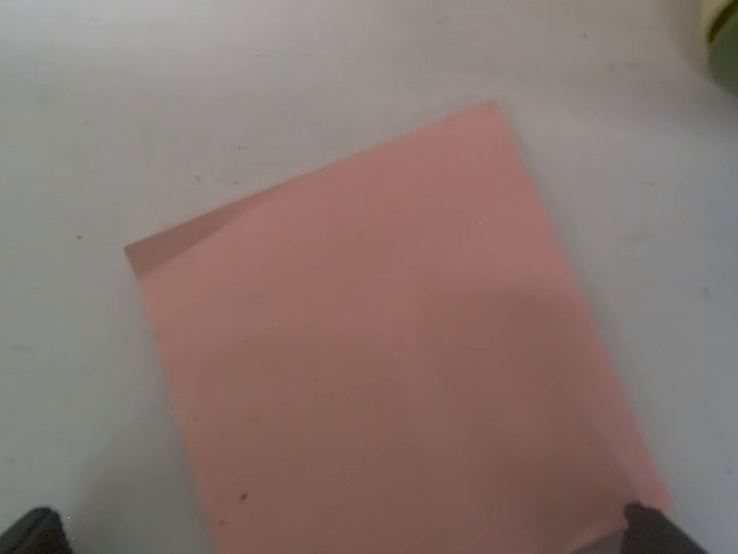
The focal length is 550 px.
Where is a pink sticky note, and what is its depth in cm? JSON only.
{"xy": [417, 448], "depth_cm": 9.9}
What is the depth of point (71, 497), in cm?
9.9
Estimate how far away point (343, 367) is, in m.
0.102
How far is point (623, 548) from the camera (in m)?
0.094
